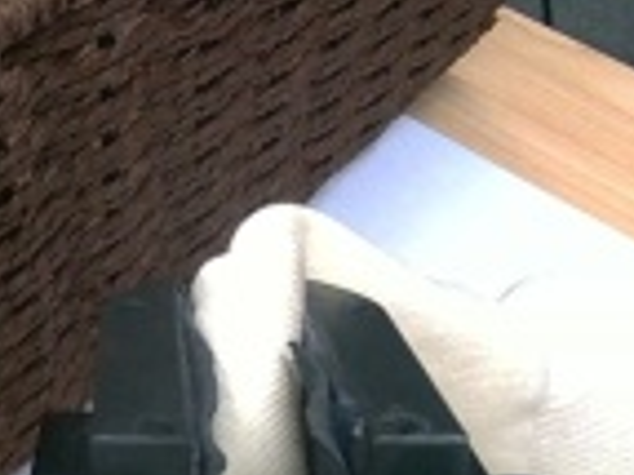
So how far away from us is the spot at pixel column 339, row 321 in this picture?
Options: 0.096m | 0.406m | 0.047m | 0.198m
0.096m
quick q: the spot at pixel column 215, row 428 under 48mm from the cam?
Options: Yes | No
No
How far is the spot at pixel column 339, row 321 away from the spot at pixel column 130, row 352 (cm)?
2.1cm
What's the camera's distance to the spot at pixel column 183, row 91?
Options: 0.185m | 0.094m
0.185m
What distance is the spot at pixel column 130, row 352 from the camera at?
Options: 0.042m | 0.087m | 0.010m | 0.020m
0.087m
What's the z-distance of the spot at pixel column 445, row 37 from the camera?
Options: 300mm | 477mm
300mm
